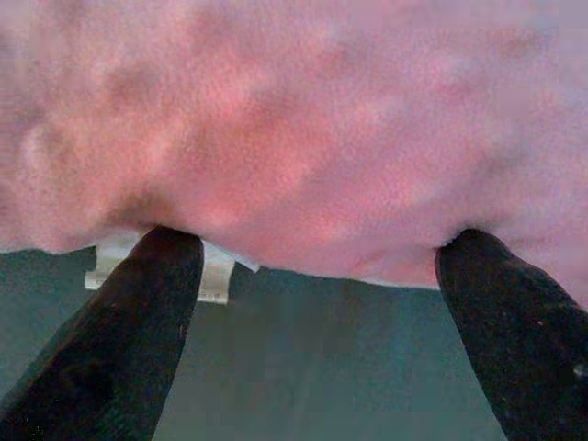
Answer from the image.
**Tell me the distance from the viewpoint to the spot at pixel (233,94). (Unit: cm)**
6.6 centimetres

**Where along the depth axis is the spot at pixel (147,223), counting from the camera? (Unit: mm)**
82 millimetres

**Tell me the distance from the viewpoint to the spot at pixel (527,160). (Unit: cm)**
8.2 centimetres

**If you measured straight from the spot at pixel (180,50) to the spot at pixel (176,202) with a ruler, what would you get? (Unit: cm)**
2.9 centimetres

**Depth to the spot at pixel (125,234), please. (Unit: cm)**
8.6 centimetres

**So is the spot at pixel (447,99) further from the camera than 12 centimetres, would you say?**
no

